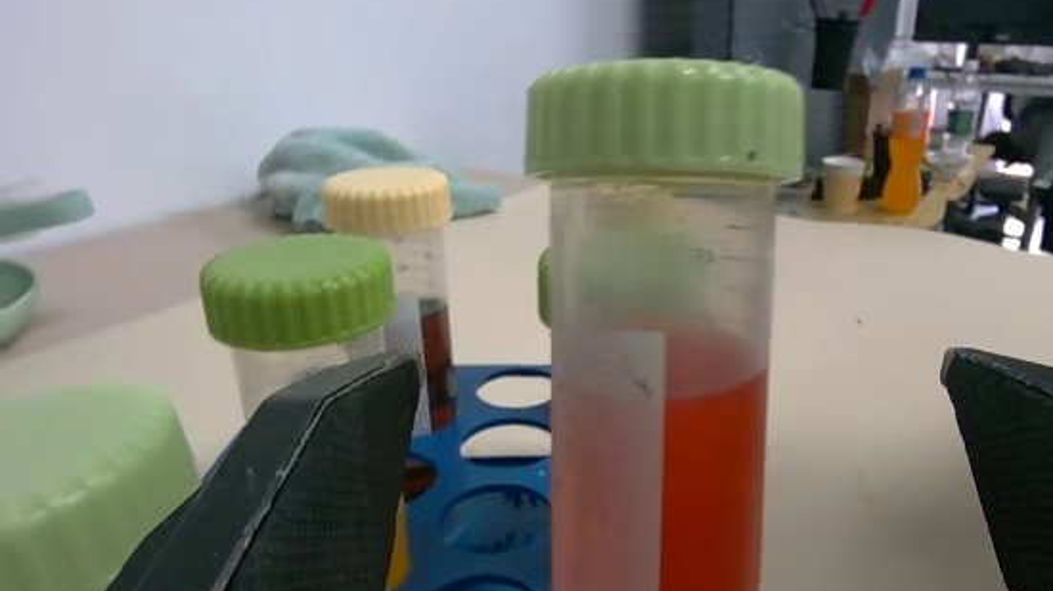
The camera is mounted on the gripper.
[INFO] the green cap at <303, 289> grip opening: 3cm
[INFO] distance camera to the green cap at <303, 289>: 13cm
